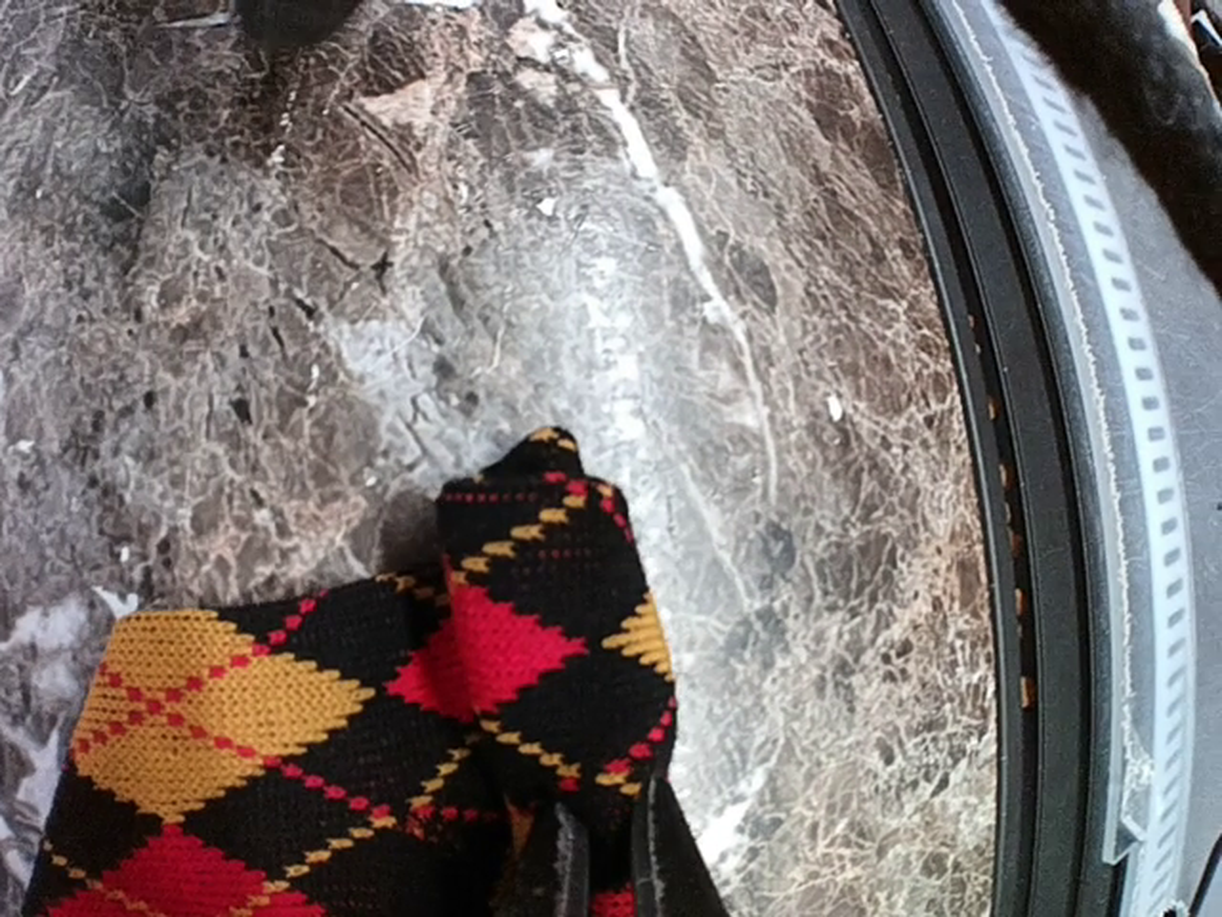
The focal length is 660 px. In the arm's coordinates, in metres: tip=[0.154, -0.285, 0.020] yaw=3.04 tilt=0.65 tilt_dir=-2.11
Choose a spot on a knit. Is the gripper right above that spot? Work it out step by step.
Knit: at (371, 746)
Where the gripper would land: (610, 808)
Gap right in the picture ≈ -0.035 m
Gap up in the picture ≈ 0.012 m
Picture right, in the arm's axes = (cos(yaw), sin(yaw)) = (cos(3.04), sin(3.04)) = (-0.995, 0.101)
Picture up, in the arm's axes = (-sin(yaw), cos(yaw)) = (-0.101, -0.995)
Move = gap right × picture right + gap up × picture up = -0.035 × (-0.995, 0.101) + 0.012 × (-0.101, -0.995) = (0.034, -0.015) m
Target = tip + move = (0.154, -0.285) + (0.034, -0.015) = (0.188, -0.300) m
Distance to move = √(0.034² + (-0.015)²) = 0.037 m
Lined up (within 0.02 m)? 0.037 ≥ 0.02, so no
